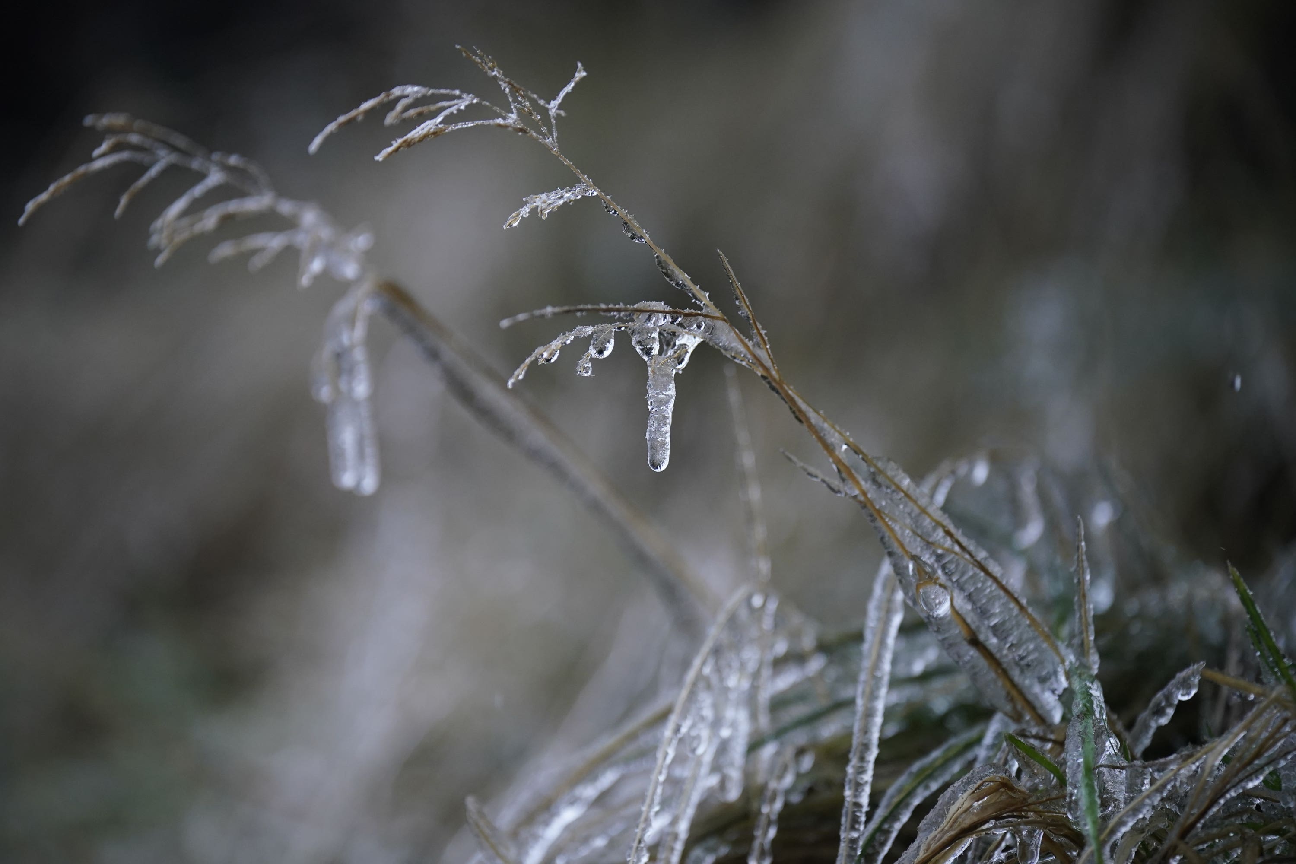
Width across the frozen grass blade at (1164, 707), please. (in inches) 0.2 in
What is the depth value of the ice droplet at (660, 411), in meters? 0.151 m
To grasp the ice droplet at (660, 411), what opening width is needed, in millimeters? 4 mm
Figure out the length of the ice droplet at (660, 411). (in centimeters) 1.7 cm
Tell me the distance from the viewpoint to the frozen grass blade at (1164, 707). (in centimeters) 16.0 cm
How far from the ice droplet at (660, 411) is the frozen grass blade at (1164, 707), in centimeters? 9.6 cm
